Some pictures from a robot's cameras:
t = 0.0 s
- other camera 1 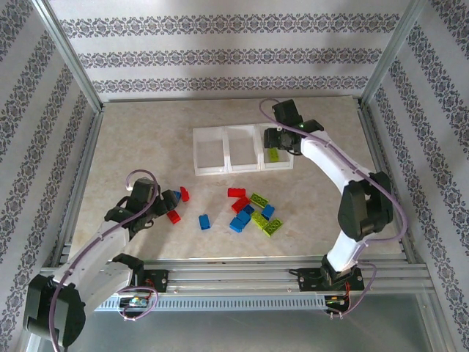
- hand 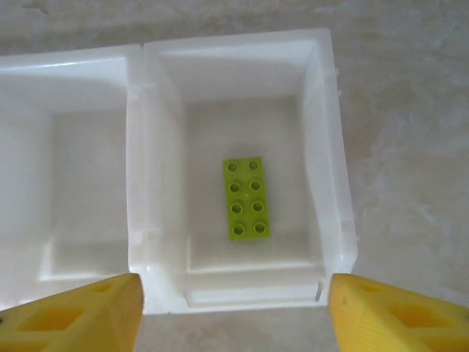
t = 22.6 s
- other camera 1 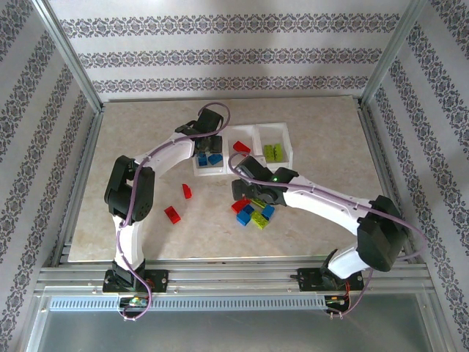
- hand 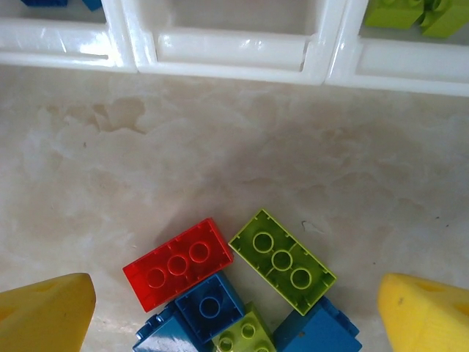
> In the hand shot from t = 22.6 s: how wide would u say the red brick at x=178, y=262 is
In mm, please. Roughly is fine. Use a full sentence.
For the red brick at x=178, y=262, the width is 32 mm.
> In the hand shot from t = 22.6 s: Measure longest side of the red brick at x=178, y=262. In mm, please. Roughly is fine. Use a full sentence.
The real-world length of the red brick at x=178, y=262 comes to approximately 66 mm.
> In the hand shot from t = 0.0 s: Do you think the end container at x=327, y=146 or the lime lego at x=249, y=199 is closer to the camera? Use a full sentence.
Comparing the end container at x=327, y=146 with the lime lego at x=249, y=199, the nearer to the camera is the end container.
